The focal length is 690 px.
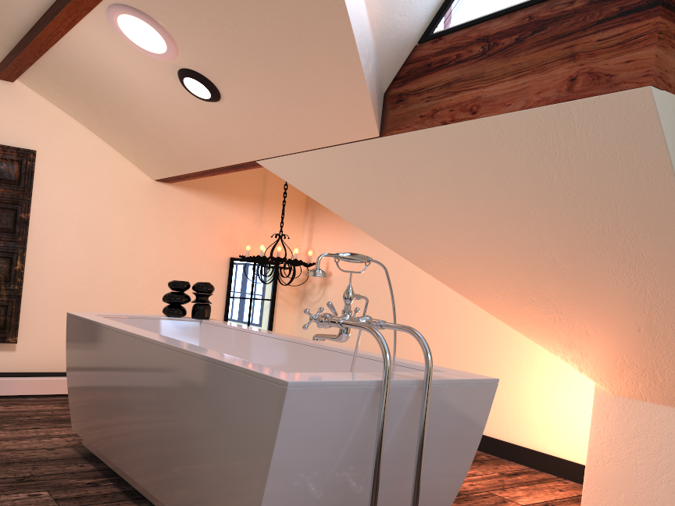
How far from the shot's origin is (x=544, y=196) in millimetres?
2523

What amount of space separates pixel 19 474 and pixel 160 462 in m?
0.87

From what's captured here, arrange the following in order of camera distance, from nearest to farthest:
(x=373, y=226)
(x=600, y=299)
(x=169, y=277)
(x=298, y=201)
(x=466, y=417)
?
(x=466, y=417), (x=600, y=299), (x=373, y=226), (x=169, y=277), (x=298, y=201)

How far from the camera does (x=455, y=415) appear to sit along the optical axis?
2131 mm

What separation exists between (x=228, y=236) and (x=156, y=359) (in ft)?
10.1

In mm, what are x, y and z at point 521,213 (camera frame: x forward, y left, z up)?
(2650, -696, 148)

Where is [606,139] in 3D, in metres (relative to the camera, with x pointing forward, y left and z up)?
(2.22, -0.85, 0.36)

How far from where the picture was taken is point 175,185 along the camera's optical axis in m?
5.20

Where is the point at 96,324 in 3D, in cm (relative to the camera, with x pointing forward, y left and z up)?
(302, 106, -32)

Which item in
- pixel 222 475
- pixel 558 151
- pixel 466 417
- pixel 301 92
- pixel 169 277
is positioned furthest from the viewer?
pixel 169 277

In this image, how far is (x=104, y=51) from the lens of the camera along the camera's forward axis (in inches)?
141

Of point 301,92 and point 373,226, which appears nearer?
point 301,92

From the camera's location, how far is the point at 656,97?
6.72 ft

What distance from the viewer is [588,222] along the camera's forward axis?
245 cm

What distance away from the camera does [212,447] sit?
2.05m

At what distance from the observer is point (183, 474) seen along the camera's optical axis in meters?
2.22

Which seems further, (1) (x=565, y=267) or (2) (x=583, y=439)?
(2) (x=583, y=439)

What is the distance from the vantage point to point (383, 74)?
2.93 meters

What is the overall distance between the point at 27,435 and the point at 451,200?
2.43 m

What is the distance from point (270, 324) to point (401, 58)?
126 inches

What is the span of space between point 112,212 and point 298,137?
210 centimetres

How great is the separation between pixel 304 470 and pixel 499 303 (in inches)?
58.1

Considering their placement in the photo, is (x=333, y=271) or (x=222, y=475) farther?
(x=333, y=271)
